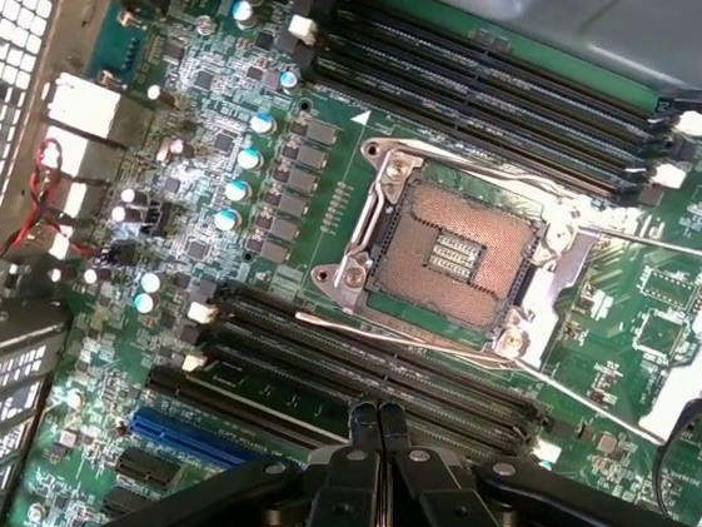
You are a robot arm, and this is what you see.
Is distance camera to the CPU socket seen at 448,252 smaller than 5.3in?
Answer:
No.
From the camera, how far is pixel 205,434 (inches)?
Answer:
8in.
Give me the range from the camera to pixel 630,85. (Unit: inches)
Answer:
8in.
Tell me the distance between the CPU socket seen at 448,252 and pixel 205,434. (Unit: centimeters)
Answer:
13cm.
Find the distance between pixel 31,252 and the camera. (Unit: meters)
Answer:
0.19m.
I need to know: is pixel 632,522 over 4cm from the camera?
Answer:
Yes.
